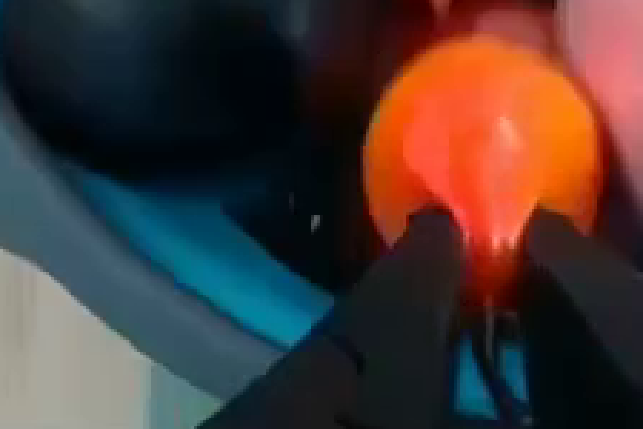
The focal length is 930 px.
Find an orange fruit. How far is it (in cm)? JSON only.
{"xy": [481, 141], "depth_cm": 11.3}
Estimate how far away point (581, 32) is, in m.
0.13
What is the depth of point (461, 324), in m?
0.09
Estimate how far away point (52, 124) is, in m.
0.12
